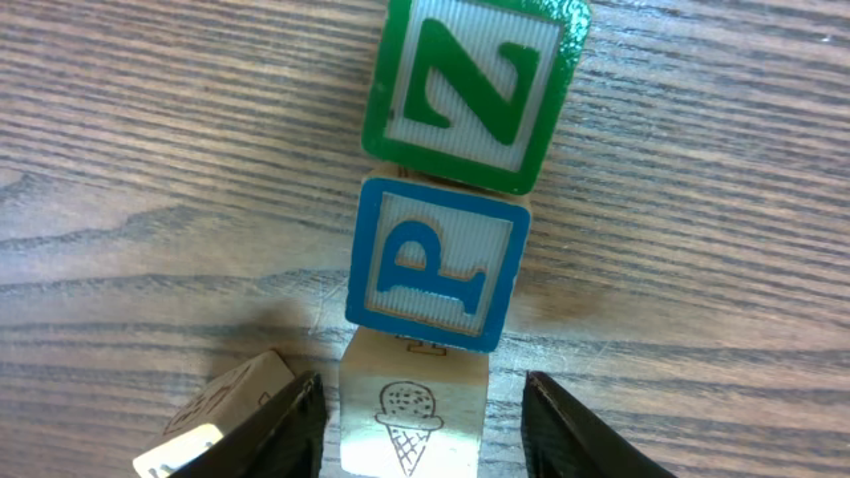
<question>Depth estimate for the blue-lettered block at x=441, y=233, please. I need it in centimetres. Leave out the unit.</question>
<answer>7.5</answer>
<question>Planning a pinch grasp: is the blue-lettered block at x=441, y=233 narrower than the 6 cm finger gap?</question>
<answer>yes</answer>
